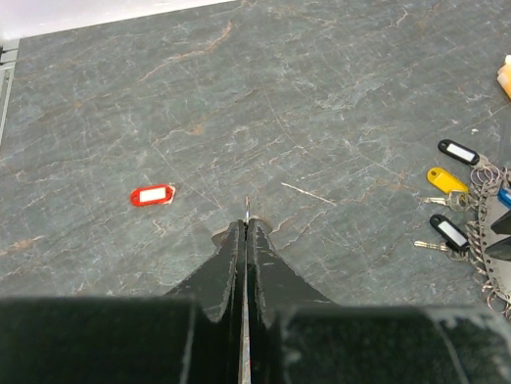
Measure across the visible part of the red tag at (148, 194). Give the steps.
Physical size ≈ 5.3 cm
Edge pixels: (130, 197), (175, 192)
Size in pixels = √((175 - 130)² + (197 - 192)²) = 45 px
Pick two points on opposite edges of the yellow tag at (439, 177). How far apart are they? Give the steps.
Physical size ≈ 3.7 cm
Edge pixels: (429, 170), (457, 190)
Size in pixels = √((457 - 429)² + (190 - 170)²) = 34 px
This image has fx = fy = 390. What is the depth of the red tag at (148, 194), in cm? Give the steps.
Depth = focal length × physical size / size in pixels = 390 × 5.3 / 45 = 45.9 cm
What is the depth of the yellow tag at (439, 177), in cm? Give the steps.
Depth = focal length × physical size / size in pixels = 390 × 3.7 / 34 = 42.4 cm
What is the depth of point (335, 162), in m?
0.461
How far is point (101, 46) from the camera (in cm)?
59.8
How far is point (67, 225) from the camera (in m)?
0.435
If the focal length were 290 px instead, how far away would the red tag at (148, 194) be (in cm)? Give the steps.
Depth = focal length × physical size / size in pixels = 290 × 5.3 / 45 = 34.2 cm
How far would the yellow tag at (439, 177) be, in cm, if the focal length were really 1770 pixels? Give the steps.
Depth = focal length × physical size / size in pixels = 1770 × 3.7 / 34 = 192.6 cm
